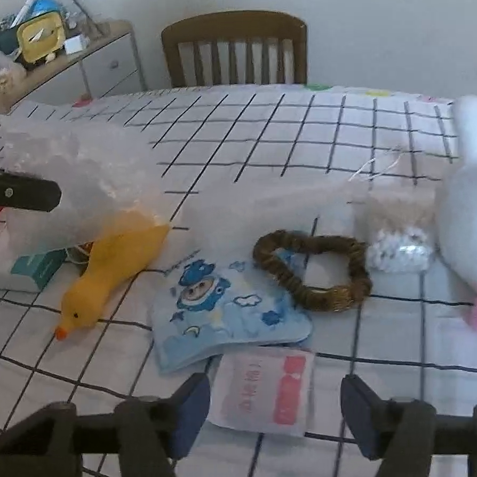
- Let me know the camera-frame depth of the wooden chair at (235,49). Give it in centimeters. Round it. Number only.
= 101
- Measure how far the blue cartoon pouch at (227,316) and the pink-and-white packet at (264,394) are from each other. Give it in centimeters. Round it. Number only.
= 5
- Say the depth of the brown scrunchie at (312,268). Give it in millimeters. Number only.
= 261
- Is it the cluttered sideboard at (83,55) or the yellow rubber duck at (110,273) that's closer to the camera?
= yellow rubber duck
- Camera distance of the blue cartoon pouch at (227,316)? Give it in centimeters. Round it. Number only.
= 22
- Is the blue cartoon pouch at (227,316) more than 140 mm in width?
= Nope
